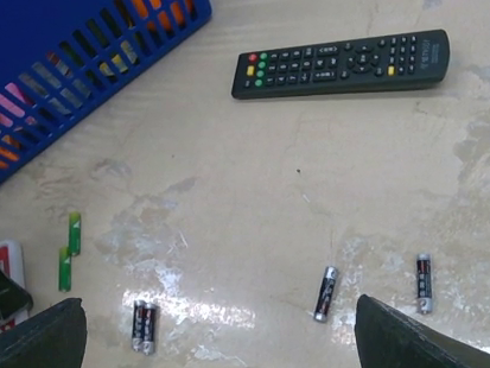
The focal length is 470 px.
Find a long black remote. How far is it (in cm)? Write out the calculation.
Position in the image: (409, 61)
Edges: (234, 81), (448, 57)
Size in pixels = √((448 - 234)² + (81 - 57)²) = 215 px
Real size ≈ 18.3 cm
Depth = focal length × real size / size in pixels = 470 × 18.3 / 215 = 40.0 cm
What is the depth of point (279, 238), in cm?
39.1
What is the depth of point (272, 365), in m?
0.361
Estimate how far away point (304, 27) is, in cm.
45.1
